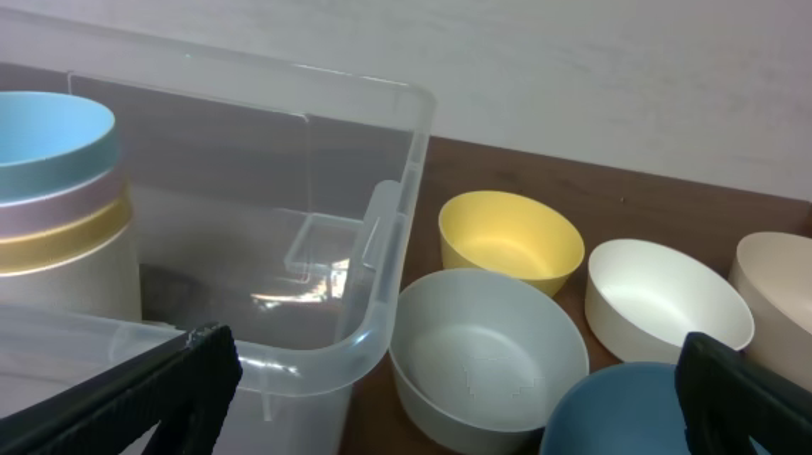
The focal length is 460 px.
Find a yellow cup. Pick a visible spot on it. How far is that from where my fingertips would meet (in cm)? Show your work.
Where the fingertips would meet: at (449, 367), depth ≈ 9.5 cm
Yellow cup: at (508, 237), depth ≈ 42.1 cm
Forward = object depth − fingertip depth = 42.1 − 9.5 = 32.6 cm
Right of the fingertips ≈ 5.4 cm
Down from the fingertips ≈ 0.1 cm
Straight-line distance = √(forward² + right² + down²) = √(32.6² + 5.4² + 0.1²) = 33.0 cm
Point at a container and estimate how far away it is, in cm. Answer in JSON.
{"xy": [276, 145], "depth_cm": 36.2}
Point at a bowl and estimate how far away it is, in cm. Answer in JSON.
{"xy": [490, 360], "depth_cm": 30.3}
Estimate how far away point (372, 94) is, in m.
0.344
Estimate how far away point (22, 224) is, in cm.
18.4
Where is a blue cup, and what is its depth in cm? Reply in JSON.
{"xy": [58, 138], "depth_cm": 21.6}
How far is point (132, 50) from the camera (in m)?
0.333
